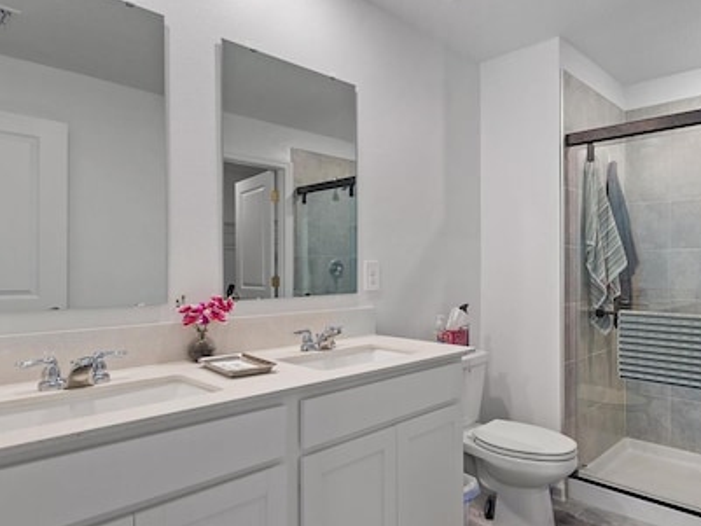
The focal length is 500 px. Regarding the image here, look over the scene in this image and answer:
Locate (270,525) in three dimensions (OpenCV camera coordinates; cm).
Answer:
(-19, 66, 128)

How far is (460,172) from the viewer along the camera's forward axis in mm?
2699

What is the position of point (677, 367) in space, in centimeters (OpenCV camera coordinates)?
(166, 53, 230)

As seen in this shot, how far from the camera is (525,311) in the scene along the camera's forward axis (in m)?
2.60

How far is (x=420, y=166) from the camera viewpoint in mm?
2464

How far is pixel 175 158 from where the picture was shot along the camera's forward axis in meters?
1.70

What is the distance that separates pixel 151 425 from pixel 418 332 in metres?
1.52

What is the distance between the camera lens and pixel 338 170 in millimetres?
2134

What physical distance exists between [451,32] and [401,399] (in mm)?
1884

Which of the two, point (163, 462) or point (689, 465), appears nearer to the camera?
point (163, 462)

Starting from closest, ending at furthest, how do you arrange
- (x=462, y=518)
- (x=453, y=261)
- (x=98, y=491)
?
1. (x=98, y=491)
2. (x=462, y=518)
3. (x=453, y=261)

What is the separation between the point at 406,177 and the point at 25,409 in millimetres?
1690

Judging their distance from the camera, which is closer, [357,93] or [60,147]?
[60,147]

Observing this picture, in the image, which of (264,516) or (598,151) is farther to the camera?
(598,151)

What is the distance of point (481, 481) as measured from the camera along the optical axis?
2.29m

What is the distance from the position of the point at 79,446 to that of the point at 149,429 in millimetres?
126

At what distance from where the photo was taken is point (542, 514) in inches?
81.8

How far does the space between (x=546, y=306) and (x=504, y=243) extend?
1.42 feet

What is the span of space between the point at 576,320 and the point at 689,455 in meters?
0.98

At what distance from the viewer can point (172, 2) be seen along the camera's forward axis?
1714 millimetres

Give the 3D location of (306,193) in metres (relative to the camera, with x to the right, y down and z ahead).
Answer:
(-0.16, -0.28, 2.04)

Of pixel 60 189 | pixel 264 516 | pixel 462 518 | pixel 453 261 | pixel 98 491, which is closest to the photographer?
pixel 98 491

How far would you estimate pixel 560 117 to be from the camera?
2.49 m
